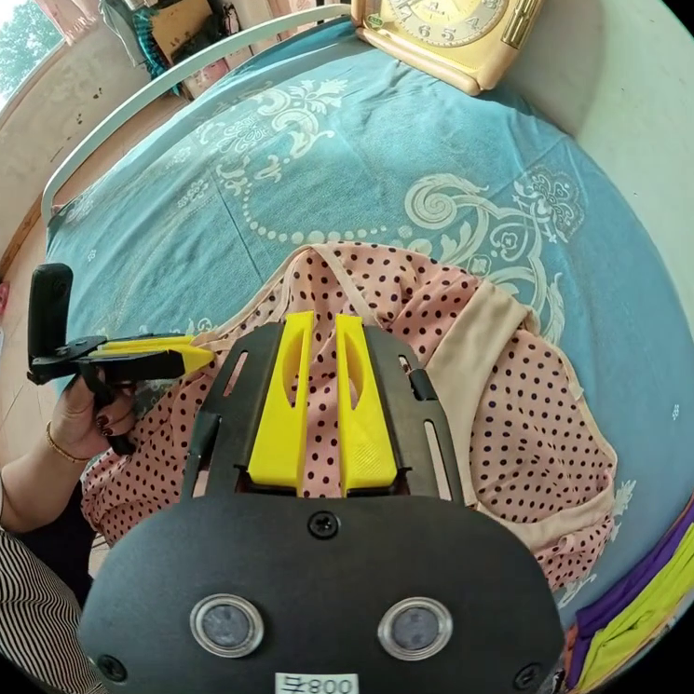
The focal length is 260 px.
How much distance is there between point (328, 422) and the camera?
0.965ft

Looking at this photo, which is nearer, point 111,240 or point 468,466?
point 468,466

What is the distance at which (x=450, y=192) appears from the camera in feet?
1.09

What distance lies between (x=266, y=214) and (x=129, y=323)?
30.1 centimetres

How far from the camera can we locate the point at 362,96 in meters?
0.36

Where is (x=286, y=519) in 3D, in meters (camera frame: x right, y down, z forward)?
(-0.012, 0.038, 0.049)

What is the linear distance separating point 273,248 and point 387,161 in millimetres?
230

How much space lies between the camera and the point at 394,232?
1.093 feet

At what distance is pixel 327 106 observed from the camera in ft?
1.21

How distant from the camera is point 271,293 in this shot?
33.4 cm

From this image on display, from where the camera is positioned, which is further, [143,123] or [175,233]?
[143,123]

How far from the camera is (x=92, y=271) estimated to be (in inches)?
14.32

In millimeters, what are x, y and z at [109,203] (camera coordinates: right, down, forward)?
(-553, -326, 384)

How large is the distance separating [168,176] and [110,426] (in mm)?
480

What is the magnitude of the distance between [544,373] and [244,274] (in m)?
0.43

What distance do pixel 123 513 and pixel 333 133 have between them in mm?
769

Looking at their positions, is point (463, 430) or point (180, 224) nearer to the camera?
point (463, 430)

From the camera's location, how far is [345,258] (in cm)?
31.3

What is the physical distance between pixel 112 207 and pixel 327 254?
55.0 centimetres

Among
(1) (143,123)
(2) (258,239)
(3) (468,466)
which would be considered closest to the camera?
(3) (468,466)

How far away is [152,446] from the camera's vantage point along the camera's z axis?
299 millimetres

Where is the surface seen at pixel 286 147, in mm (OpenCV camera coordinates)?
(-101, -350, 366)

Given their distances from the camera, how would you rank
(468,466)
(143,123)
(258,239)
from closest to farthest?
(468,466) → (258,239) → (143,123)
